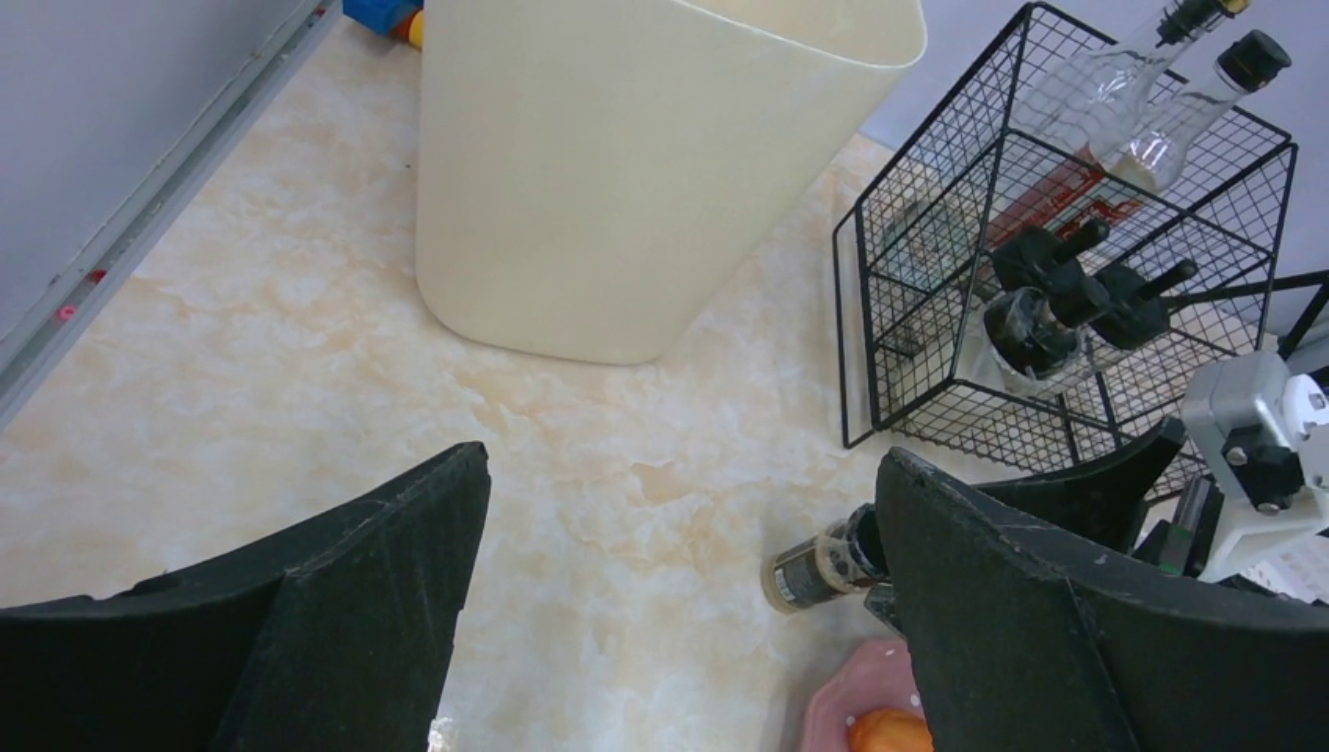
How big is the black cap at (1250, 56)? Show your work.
Actual size ≈ 3.0 cm
Endpoints: (1238, 42), (1270, 81)
Apparent size = √((1270 - 1238)² + (81 - 42)²) = 50 px
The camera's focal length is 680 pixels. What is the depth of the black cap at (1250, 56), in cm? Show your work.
Distance from the camera = focal length × actual size / apparent size = 680 × 3.0 / 50 = 40.8 cm
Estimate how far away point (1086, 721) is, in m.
0.070
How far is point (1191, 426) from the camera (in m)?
0.230
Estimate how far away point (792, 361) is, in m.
0.528
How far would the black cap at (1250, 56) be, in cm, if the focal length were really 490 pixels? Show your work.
Distance from the camera = focal length × actual size / apparent size = 490 × 3.0 / 50 = 29.4 cm
